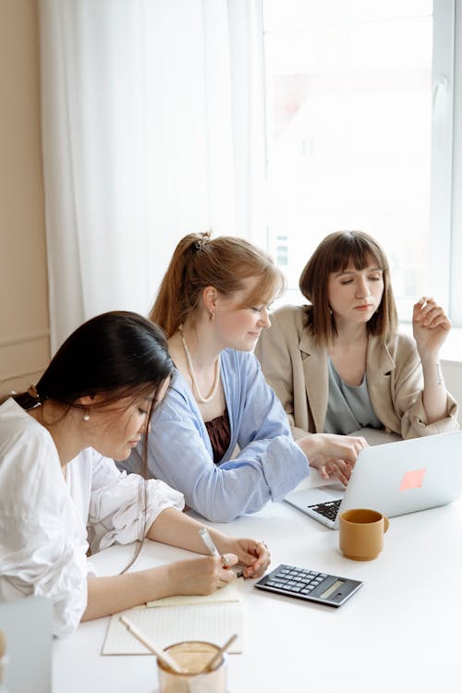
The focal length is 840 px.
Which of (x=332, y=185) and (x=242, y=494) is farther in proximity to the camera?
(x=332, y=185)

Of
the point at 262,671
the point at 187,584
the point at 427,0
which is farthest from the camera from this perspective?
the point at 427,0

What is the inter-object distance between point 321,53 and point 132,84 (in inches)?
28.4

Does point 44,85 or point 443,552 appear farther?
point 44,85

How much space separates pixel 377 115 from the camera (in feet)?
10.1

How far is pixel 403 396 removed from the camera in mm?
2285

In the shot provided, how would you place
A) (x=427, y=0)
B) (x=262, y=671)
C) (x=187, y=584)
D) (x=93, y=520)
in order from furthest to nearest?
(x=427, y=0), (x=93, y=520), (x=187, y=584), (x=262, y=671)

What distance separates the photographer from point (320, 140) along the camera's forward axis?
322 centimetres

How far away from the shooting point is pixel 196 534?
149 centimetres

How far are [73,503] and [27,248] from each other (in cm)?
201

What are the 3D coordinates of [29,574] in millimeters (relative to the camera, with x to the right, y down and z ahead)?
(-284, 320, 1181)

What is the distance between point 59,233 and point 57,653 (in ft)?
7.36

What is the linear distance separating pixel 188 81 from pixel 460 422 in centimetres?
153

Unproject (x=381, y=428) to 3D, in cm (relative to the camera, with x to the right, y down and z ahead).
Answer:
(42, 23, 236)

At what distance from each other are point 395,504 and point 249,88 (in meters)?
1.86

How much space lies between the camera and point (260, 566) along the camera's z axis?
1.37m

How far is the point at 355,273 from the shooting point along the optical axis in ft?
7.44

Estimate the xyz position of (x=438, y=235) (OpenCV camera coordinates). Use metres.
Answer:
(0.75, -0.40, 3.05)

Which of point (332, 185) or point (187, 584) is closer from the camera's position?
point (187, 584)

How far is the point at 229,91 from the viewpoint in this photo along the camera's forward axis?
2996mm

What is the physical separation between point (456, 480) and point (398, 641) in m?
0.55

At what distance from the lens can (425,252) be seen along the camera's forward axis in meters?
3.13

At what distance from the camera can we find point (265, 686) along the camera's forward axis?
1.06 m
